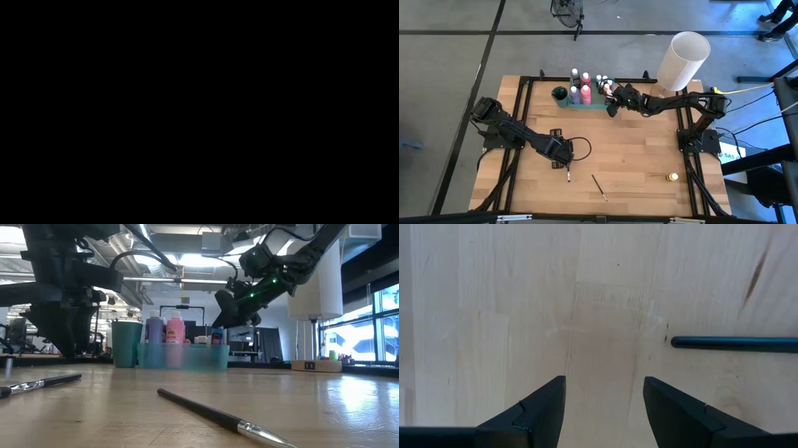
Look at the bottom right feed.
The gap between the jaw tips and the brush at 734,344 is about 75 mm.
